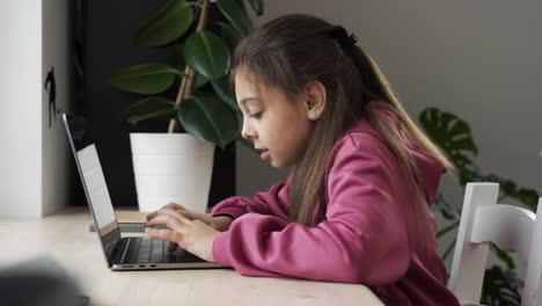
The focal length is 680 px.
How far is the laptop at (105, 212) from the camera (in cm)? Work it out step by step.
Opposite edges: (63, 113), (210, 268)
Physical size: about 32.7 cm
Size in the image = sqrt((210 - 63)^2 + (268 - 113)^2) = 214 px
Distance from the camera = focal length * physical size / size in the image = 680 * 32.7 / 214 = 103.9 cm
